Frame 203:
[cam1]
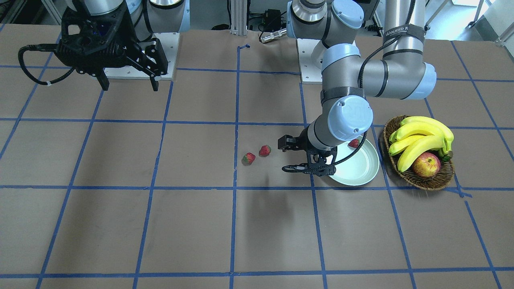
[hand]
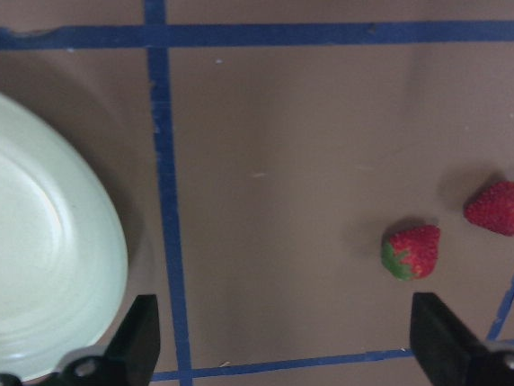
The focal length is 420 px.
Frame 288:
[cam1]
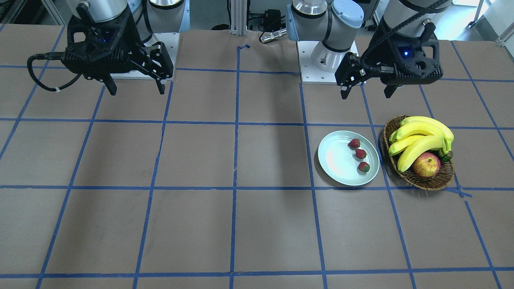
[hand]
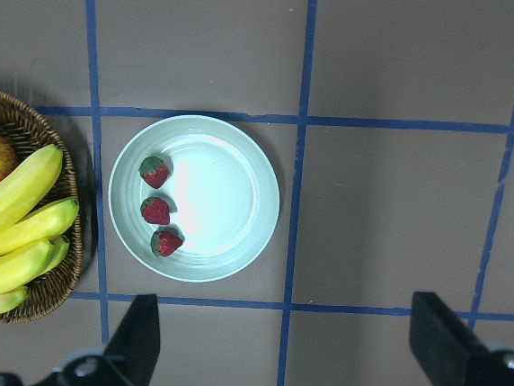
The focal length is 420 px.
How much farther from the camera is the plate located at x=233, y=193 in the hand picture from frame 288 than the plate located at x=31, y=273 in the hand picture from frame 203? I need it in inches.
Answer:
10.2 inches.
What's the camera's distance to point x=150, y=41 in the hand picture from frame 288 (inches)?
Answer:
About 18.4 inches.
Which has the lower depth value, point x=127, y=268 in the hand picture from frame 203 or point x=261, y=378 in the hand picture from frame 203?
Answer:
Point x=127, y=268 in the hand picture from frame 203.
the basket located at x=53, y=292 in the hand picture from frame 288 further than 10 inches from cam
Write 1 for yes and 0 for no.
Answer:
1
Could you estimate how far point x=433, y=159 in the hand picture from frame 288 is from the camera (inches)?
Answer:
About 19.2 inches.
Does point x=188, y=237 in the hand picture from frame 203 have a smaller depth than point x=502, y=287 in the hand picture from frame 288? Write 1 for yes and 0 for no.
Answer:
1
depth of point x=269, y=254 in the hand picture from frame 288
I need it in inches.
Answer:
About 20.5 inches.
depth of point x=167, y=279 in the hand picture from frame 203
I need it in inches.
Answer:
About 10.3 inches.
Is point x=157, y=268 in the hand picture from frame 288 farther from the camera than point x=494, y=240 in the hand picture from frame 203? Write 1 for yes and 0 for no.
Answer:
1
